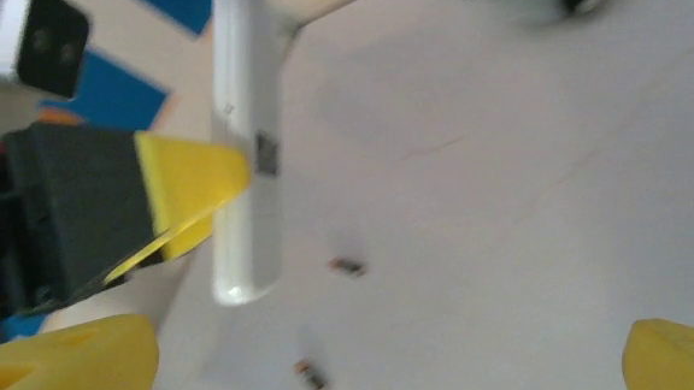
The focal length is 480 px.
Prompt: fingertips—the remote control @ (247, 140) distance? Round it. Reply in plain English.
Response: Estimated at 11 cm.

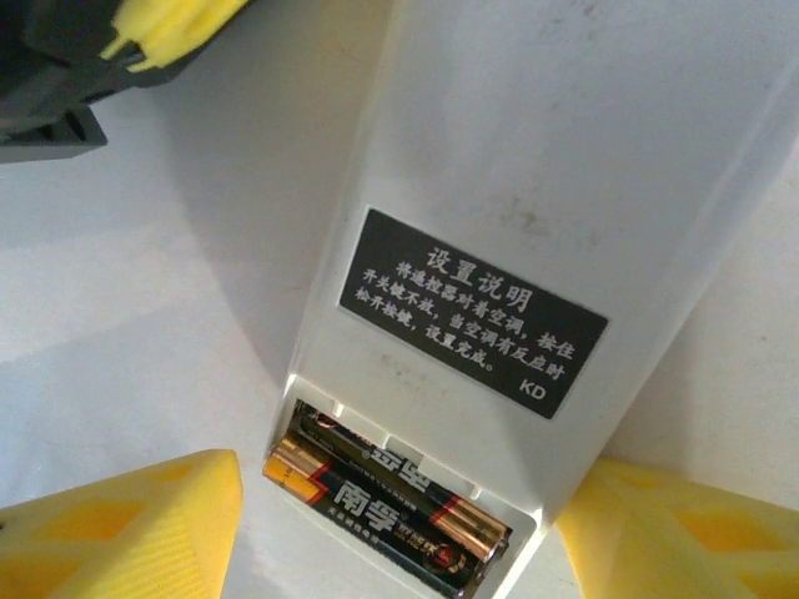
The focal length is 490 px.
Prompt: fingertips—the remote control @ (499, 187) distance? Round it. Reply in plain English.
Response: Estimated at 6 cm.

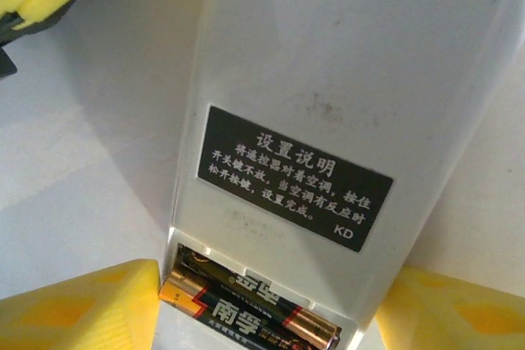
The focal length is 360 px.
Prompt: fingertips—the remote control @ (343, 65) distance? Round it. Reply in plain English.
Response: Estimated at 6 cm.

